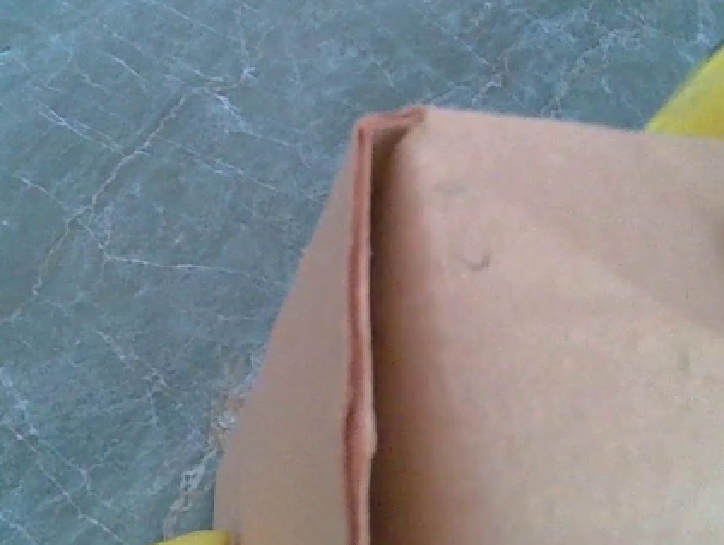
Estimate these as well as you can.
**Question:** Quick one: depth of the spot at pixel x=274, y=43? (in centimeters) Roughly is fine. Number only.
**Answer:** 19

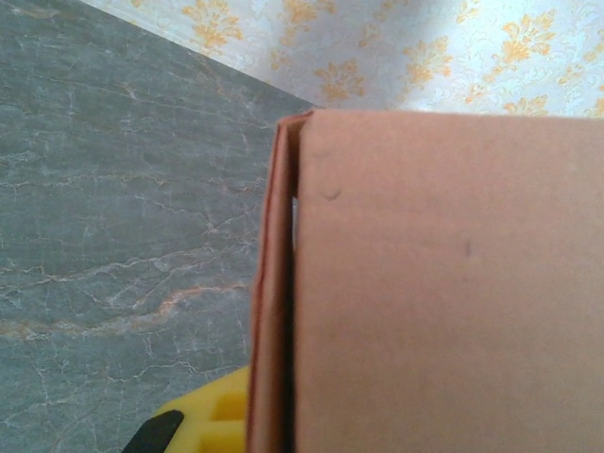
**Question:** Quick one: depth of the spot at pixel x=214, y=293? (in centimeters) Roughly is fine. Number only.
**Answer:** 25

